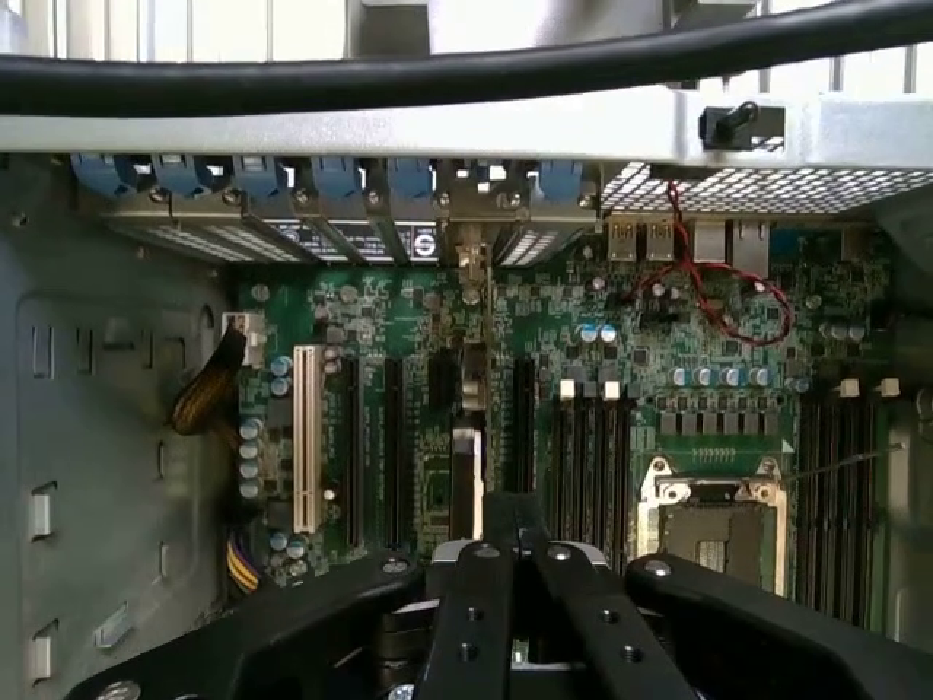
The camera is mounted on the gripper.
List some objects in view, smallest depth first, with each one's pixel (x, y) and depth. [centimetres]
bundled power cable: [197, 409]; 20.6 cm
bundled power cable: [241, 569]; 24.1 cm
metal expansion slot cover: [308, 368]; 26.2 cm
black memory slot: [352, 489]; 27.1 cm
black memory slot: [397, 467]; 27.5 cm
black memory slot: [601, 417]; 27.6 cm
black memory slot: [522, 470]; 27.7 cm
black memory slot: [618, 432]; 27.7 cm
black memory slot: [579, 467]; 27.8 cm
black memory slot: [559, 449]; 27.8 cm
green computer motherboard: [636, 426]; 28.1 cm
black memory slot: [831, 436]; 28.3 cm
black memory slot: [808, 570]; 28.6 cm

